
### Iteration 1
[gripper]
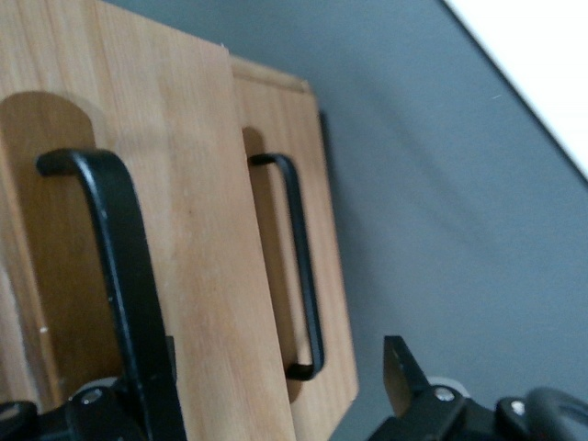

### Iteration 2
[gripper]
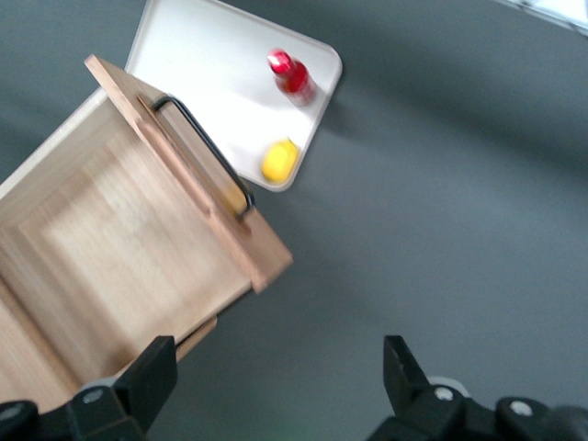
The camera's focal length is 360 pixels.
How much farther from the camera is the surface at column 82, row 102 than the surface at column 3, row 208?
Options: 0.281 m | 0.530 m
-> 0.281 m
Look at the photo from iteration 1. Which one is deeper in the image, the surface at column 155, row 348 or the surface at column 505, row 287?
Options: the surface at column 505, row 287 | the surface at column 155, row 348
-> the surface at column 505, row 287
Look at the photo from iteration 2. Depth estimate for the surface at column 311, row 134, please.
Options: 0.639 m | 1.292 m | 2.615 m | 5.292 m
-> 0.639 m
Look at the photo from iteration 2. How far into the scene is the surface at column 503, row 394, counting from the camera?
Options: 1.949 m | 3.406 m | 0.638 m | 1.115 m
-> 0.638 m
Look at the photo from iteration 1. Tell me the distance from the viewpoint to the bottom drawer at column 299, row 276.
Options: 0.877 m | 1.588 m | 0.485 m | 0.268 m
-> 0.268 m
